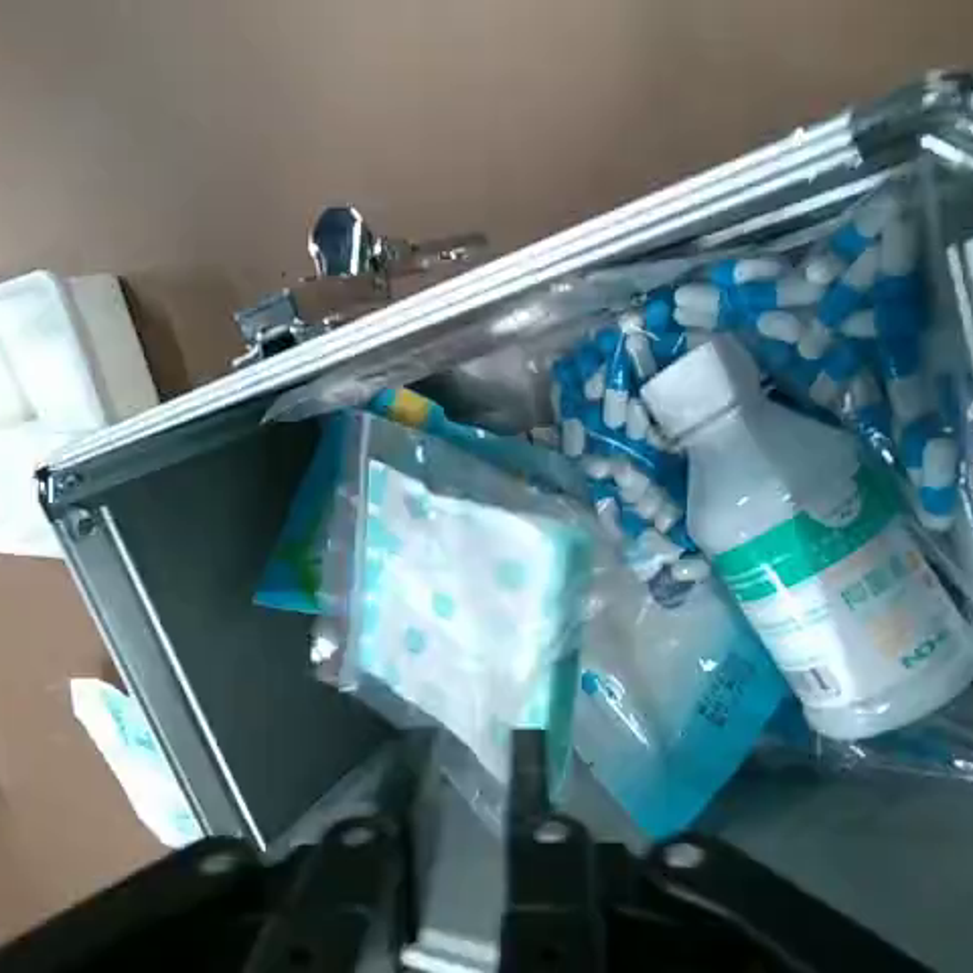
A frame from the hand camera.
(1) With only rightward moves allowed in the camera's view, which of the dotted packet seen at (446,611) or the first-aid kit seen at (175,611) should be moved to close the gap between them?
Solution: The first-aid kit.
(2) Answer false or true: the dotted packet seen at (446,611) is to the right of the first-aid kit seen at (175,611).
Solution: True.
